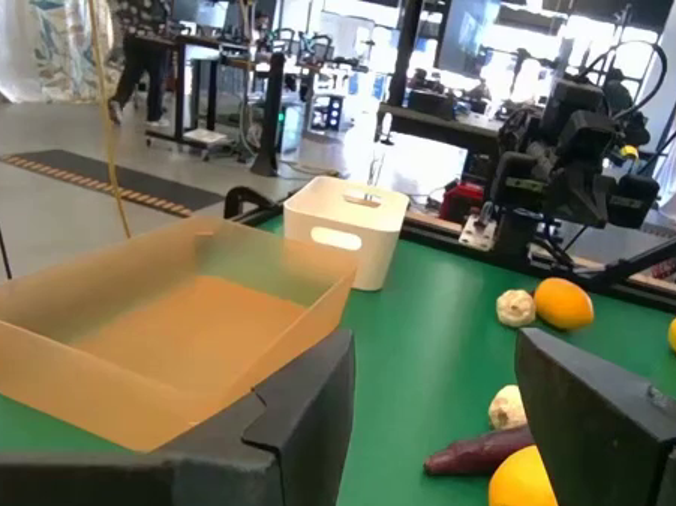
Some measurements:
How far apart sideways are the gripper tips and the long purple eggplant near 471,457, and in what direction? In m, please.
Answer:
right: 0.045
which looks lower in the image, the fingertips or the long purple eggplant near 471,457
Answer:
the long purple eggplant near 471,457
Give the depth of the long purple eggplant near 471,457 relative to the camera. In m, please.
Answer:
0.332
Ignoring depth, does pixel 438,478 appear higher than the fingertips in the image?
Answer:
no
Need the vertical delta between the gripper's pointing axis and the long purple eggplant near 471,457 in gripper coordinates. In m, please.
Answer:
down: 0.175
